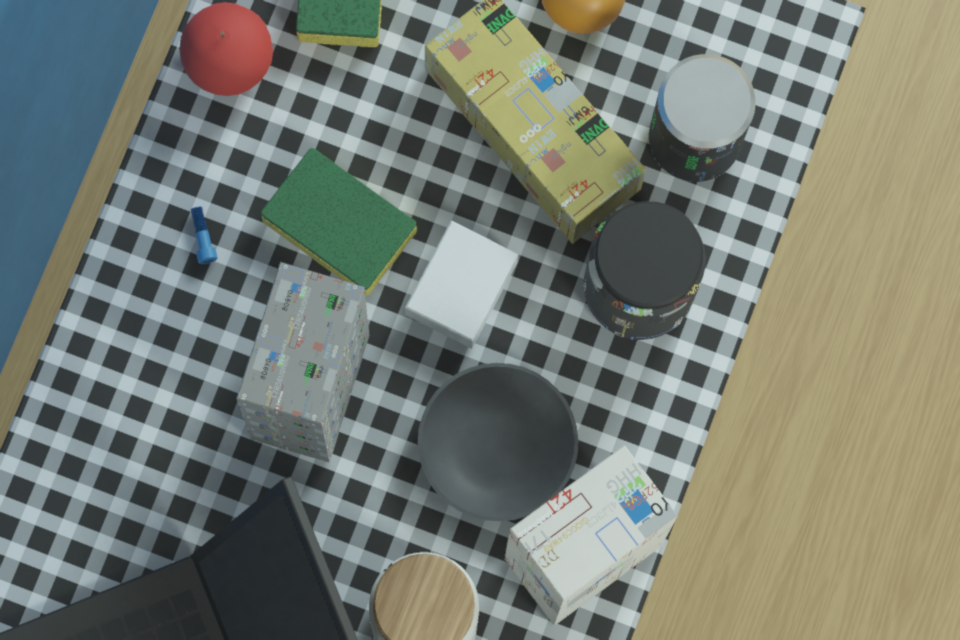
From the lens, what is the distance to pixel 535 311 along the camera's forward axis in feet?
7.770

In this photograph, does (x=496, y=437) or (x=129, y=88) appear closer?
(x=496, y=437)

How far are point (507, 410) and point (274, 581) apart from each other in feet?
0.833

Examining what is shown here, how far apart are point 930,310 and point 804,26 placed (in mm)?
712

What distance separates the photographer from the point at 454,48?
2.344 meters

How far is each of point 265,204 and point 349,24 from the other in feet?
0.512

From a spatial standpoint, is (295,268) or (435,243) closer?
(295,268)

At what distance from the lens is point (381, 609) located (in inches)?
85.75

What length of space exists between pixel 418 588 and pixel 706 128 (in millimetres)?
414

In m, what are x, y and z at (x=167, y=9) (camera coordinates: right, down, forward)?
(-0.322, -0.320, 3.120)

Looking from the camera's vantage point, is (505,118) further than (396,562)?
Yes

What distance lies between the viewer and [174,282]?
2.369 m

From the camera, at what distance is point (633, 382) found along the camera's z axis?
235.8 cm

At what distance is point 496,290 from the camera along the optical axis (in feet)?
7.674

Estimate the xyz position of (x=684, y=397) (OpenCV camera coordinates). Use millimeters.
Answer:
(159, 60, 2356)

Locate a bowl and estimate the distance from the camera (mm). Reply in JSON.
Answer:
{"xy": [497, 441], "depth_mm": 2343}

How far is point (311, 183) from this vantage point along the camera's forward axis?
2.358m

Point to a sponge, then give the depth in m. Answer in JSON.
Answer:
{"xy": [338, 221], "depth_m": 2.352}

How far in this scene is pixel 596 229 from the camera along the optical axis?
238.3cm
